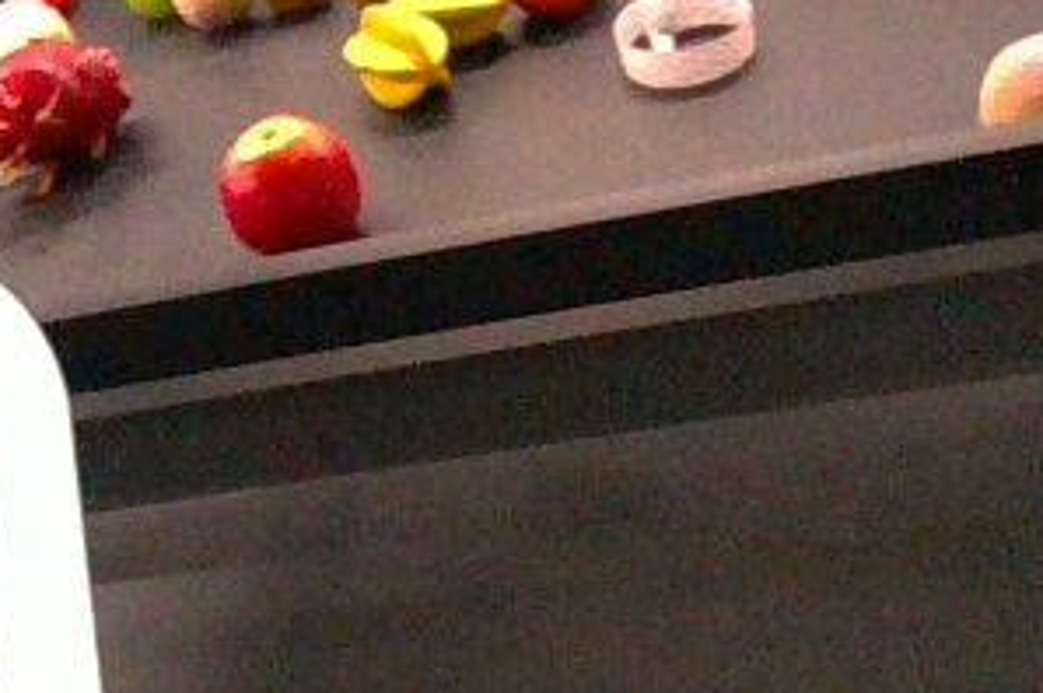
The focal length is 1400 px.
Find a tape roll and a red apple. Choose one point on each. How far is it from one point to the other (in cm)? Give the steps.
Tape roll: pixel (691, 36), depth ≈ 99.4 cm
Red apple: pixel (288, 169), depth ≈ 90.0 cm
Offset across the image ≈ 30.0 cm
Depth offset = 99.4 - 90.0 = 9.4 cm
Straight-line distance = √(offset across the image² + depth offset²) = √(30.0² + 9.4²) = 31.4 cm
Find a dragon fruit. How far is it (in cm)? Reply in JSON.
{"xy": [47, 113], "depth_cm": 105.7}
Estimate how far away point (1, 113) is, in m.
1.049
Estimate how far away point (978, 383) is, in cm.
69.7
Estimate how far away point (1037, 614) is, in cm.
59.6
